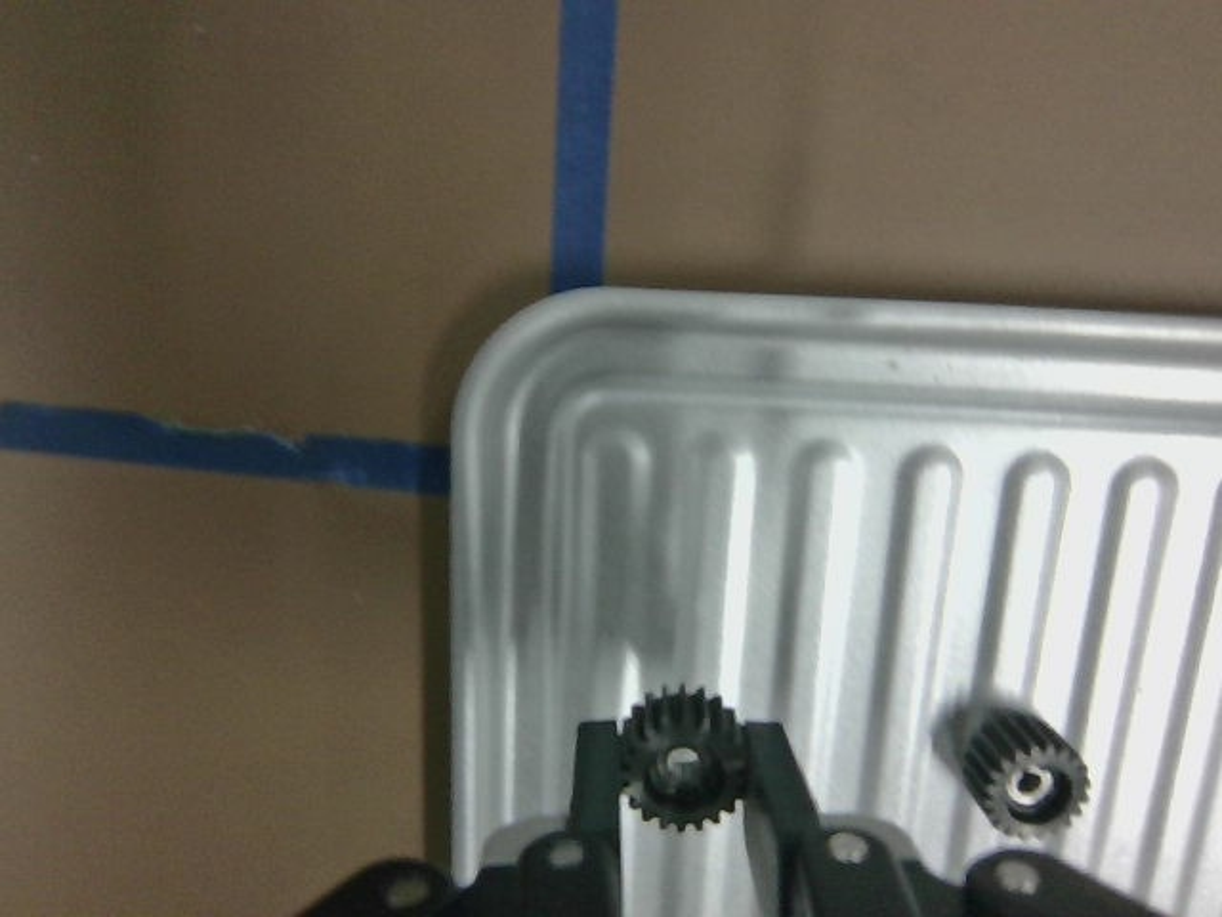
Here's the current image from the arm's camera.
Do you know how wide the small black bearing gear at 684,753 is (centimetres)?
2.0
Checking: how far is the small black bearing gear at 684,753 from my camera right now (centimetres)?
15.0
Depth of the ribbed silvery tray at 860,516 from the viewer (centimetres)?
17.0
